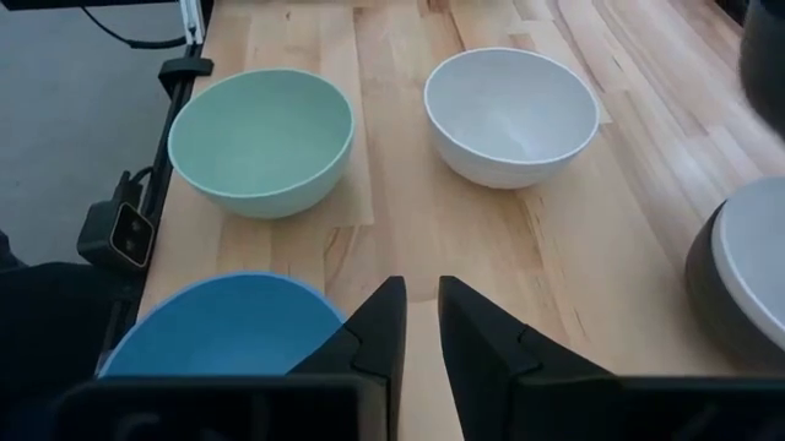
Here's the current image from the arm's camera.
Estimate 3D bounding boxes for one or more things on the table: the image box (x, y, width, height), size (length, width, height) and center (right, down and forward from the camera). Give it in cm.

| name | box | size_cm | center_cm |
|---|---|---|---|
| green bowl | [168, 70, 186, 148] | [14.7, 14.4, 7.4] | [-10.7, -5.7, 35.5] |

